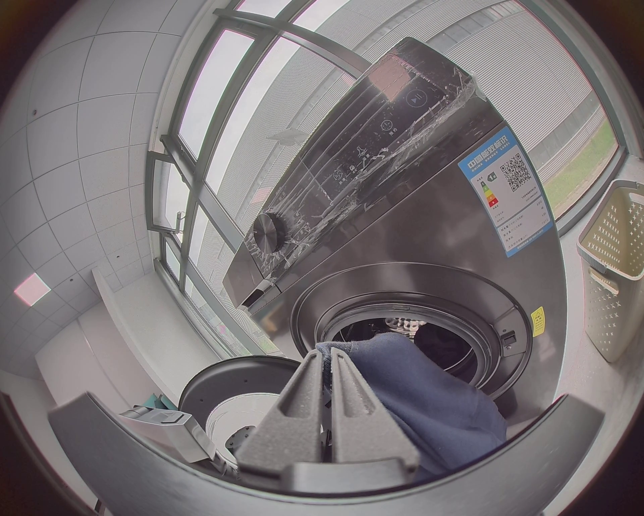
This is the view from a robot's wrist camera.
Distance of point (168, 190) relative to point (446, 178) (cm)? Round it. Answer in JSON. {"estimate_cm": 289}
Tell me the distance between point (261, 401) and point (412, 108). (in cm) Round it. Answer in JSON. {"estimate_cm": 54}
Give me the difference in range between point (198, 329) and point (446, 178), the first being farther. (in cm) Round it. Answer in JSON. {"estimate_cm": 260}
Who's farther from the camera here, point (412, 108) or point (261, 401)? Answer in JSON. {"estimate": "point (261, 401)"}
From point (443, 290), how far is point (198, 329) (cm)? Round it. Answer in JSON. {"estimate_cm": 380}
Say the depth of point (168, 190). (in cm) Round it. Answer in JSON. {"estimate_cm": 179}
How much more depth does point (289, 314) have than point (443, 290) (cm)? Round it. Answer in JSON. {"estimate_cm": 15}
